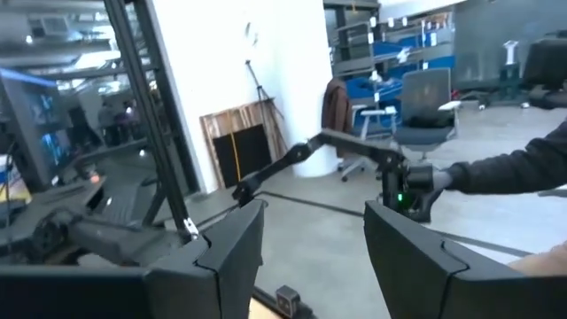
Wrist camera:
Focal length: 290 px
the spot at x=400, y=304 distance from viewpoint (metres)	0.08
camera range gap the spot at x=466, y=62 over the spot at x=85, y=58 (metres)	1.36
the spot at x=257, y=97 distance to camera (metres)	3.84
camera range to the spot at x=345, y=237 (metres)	2.26
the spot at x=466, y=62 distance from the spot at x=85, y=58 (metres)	5.33
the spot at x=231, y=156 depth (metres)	3.73
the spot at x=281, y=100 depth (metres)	3.69
